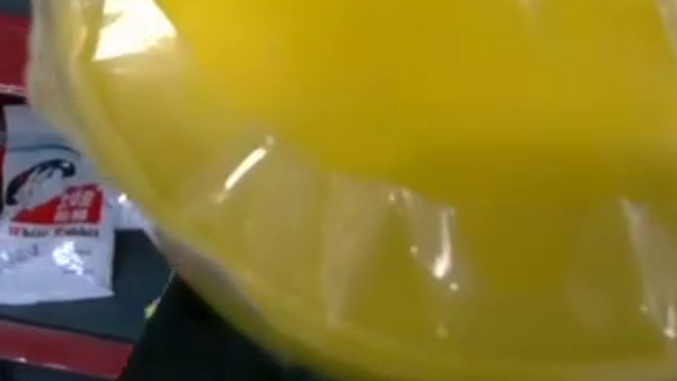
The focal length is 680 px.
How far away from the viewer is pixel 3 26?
0.331 meters

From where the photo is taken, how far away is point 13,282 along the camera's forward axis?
0.686m

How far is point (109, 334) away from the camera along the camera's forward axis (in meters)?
0.676

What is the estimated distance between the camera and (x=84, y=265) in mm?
692

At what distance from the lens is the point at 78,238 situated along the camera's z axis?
697mm

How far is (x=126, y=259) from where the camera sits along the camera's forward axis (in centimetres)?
71.6

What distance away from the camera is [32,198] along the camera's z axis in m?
0.707

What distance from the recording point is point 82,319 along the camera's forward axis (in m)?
0.681
